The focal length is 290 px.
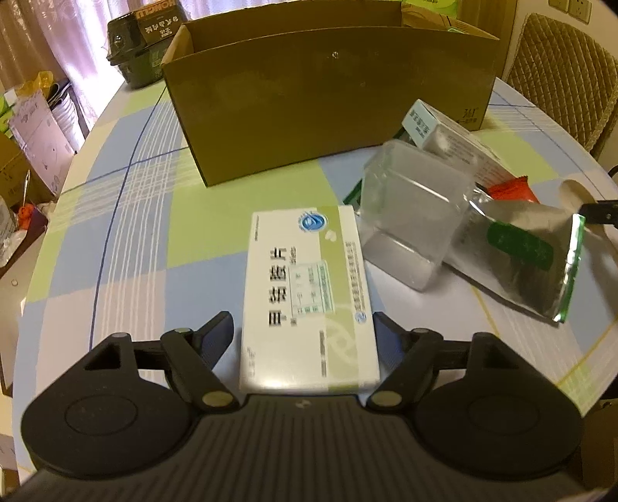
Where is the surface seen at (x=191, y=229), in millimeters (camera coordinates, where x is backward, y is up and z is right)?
(-263, 16, -109)

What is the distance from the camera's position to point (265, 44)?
0.623 feet

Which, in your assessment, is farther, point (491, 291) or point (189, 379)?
point (491, 291)

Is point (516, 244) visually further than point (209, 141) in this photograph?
No

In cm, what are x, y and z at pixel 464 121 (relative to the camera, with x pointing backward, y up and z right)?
(-31.8, 17.0, 21.8)

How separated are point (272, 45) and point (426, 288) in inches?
9.15

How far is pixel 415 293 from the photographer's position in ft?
0.68

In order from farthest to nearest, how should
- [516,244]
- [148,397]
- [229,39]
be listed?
[229,39]
[516,244]
[148,397]

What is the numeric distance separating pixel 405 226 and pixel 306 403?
14.7cm

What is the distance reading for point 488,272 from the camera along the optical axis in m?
0.19

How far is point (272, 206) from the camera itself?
27.1 cm

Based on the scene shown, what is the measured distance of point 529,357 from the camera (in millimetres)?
162

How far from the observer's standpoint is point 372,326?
0.460ft

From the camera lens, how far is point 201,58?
183 millimetres

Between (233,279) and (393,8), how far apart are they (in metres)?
0.51

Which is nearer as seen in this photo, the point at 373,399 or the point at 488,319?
the point at 373,399

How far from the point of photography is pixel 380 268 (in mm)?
218

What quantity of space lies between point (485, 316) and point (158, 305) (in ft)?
0.88

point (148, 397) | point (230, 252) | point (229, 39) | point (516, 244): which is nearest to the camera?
point (148, 397)

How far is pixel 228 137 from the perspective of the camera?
0.830 feet

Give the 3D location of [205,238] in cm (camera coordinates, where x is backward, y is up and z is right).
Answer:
(-25.5, 0.7, -9.2)

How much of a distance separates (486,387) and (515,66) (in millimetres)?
1284

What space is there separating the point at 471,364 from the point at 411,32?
27.8 centimetres
